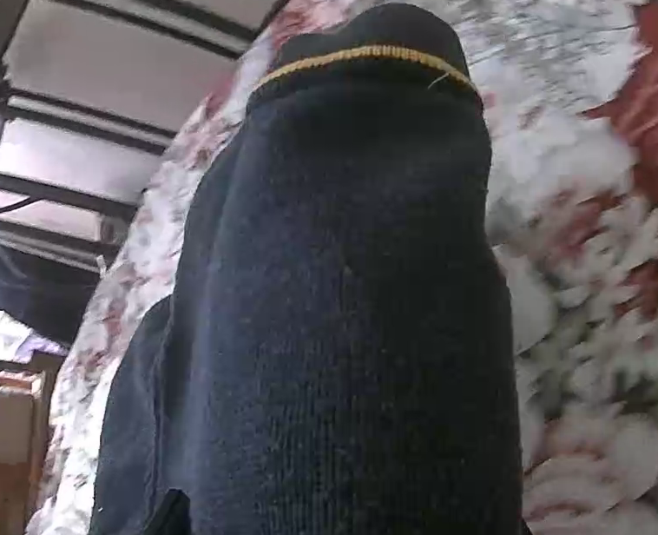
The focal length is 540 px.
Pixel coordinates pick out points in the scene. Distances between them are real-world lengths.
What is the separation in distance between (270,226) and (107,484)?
0.134m

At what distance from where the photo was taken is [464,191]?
118 mm

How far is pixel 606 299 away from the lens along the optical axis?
16.7 cm

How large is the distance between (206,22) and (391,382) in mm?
518

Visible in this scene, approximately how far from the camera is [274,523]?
0.259 ft

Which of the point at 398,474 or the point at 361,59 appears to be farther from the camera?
the point at 361,59

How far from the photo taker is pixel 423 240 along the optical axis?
106 mm

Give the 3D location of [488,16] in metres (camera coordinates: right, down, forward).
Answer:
(0.072, -0.119, 0.222)

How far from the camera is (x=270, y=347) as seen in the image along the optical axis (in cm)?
9.6

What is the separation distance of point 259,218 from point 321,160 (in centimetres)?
1.9

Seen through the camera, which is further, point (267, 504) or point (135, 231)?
point (135, 231)

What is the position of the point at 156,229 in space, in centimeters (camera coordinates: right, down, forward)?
(-15.6, -3.8, 47.1)

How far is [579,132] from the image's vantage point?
0.604 ft

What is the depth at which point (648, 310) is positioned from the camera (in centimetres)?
15.3

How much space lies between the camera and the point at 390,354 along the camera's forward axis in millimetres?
91

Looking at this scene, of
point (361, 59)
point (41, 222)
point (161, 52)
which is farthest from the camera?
point (41, 222)

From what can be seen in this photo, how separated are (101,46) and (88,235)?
1.617 feet

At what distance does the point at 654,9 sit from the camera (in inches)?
6.26

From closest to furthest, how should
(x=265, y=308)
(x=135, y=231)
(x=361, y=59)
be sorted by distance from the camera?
1. (x=265, y=308)
2. (x=361, y=59)
3. (x=135, y=231)

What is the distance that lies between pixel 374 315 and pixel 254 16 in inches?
33.27

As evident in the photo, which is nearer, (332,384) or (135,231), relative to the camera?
(332,384)

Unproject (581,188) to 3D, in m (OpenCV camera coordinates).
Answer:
(0.092, -0.032, 0.181)

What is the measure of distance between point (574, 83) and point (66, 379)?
27.67 inches
